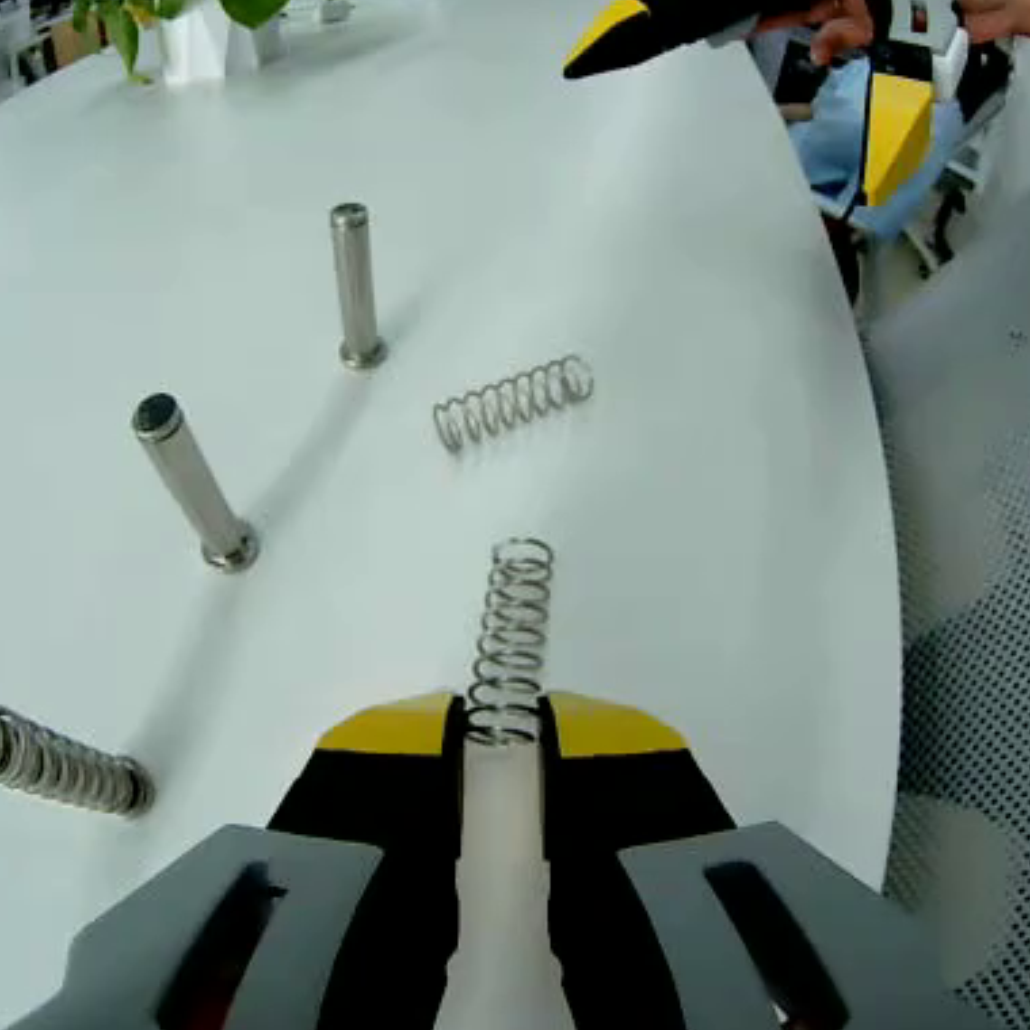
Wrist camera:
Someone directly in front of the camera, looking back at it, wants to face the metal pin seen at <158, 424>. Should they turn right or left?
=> right
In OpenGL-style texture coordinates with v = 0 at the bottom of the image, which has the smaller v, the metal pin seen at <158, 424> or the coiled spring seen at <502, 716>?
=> the coiled spring
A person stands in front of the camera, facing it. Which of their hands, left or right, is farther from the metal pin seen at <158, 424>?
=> left
